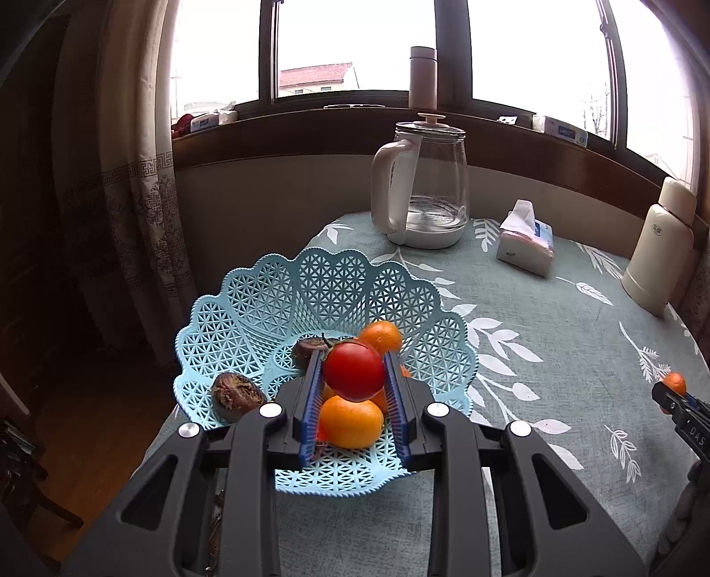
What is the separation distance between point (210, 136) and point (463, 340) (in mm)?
820

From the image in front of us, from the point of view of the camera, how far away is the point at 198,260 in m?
0.89

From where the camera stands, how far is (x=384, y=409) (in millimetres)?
178

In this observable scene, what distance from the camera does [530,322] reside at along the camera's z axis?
0.27 meters

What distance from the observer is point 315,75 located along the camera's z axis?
618mm

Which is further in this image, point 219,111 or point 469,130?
point 219,111

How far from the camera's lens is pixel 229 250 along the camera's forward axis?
2.698ft

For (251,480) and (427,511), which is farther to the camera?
(427,511)

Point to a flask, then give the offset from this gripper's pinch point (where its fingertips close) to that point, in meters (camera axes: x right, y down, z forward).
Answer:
[422, 78], offset (0.154, -0.501, 0.321)

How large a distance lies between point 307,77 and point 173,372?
1.29m

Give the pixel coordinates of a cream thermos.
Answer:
(660,254)

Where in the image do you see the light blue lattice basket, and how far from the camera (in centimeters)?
(311, 285), 26.7 centimeters

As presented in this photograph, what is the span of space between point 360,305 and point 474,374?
132mm

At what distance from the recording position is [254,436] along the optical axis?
0.208ft

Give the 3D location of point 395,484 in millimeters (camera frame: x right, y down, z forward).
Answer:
(28, 128, 147)

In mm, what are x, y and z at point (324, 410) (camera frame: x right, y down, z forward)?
(-18, 77, 164)

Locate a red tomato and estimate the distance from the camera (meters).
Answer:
[353, 371], 0.106 meters

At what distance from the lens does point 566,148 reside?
1.371 ft

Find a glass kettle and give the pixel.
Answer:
(422, 187)

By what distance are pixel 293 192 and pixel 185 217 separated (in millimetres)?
448

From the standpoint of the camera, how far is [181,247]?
29.82 inches

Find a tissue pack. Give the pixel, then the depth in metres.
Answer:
(526,245), 0.349 metres

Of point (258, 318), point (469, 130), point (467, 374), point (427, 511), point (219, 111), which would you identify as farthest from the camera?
point (219, 111)
